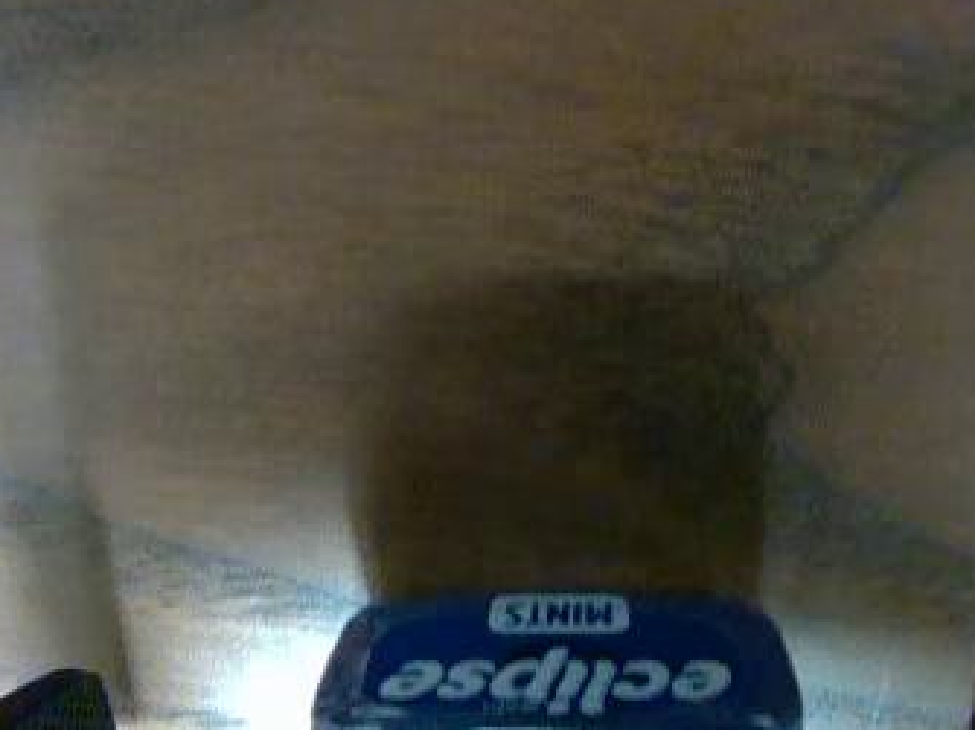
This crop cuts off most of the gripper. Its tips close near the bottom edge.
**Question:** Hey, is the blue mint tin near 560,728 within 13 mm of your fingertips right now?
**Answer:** no

